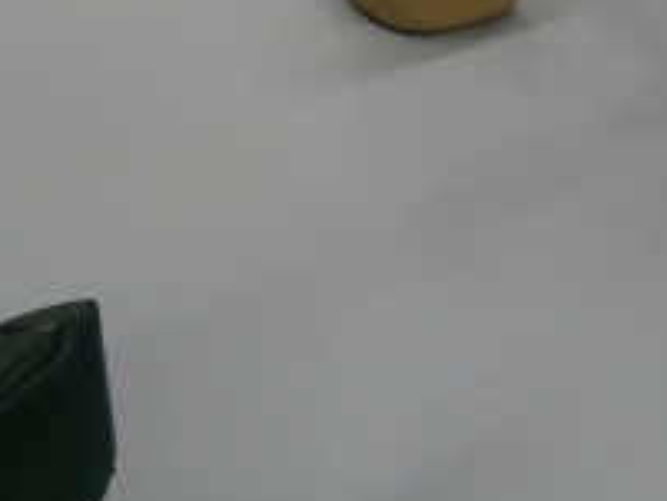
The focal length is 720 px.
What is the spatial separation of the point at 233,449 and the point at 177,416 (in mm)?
16

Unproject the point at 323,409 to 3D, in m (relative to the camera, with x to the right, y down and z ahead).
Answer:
(-0.002, 0.038, 0.170)

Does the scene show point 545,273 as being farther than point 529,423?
Yes

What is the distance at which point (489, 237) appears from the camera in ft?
0.715

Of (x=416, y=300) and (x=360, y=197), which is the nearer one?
(x=416, y=300)

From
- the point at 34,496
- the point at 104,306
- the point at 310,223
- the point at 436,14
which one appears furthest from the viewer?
the point at 436,14

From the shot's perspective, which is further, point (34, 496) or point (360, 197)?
point (360, 197)

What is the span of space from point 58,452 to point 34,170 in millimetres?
172

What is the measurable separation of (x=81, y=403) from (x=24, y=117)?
0.194 m

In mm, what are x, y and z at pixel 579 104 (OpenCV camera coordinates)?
(96, -57, 277)

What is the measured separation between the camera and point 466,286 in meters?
0.203

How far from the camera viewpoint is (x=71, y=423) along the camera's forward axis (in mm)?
79

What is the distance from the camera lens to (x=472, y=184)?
0.776 ft

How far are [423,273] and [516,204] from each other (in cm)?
4.7

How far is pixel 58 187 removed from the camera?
0.734 ft

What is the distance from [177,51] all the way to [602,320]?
18.8 cm

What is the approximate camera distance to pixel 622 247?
21.9 cm

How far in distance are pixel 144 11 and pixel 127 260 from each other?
147 mm

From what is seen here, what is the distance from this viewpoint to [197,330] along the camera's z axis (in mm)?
187

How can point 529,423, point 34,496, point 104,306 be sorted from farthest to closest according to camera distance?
point 104,306
point 529,423
point 34,496

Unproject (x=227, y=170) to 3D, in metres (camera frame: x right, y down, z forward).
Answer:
(-0.033, -0.025, 0.235)

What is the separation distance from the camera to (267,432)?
165mm

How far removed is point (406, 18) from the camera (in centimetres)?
30.1
